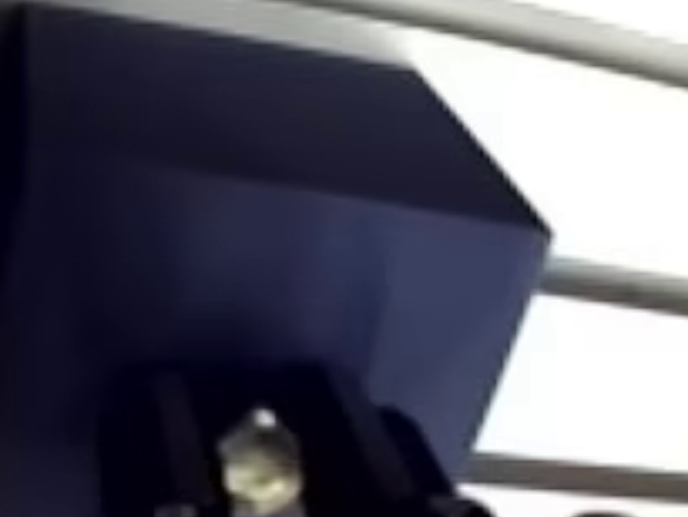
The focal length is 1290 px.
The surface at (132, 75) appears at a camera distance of 19.6 centimetres.
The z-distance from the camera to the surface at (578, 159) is 25.8 centimetres.
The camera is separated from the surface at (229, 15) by 22.8 centimetres.
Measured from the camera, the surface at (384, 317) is 18.1 centimetres away.
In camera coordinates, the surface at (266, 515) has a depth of 18.8 centimetres.
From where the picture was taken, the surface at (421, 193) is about 18.1 centimetres away.
